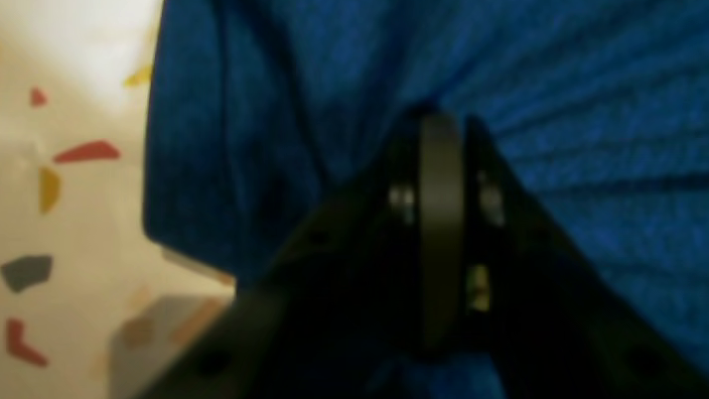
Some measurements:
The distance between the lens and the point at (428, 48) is 0.113 m.
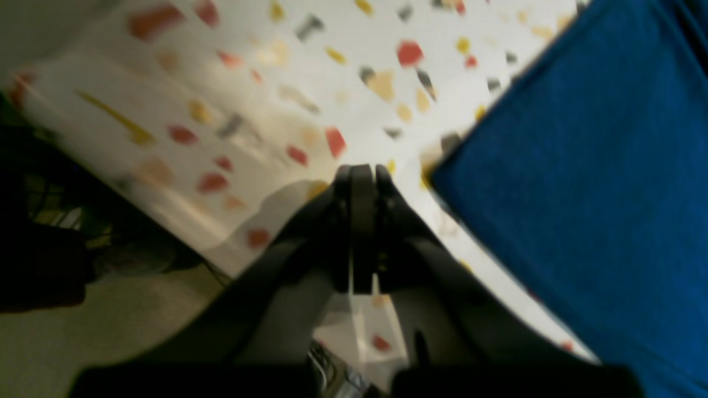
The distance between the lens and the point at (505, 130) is 0.155 m.
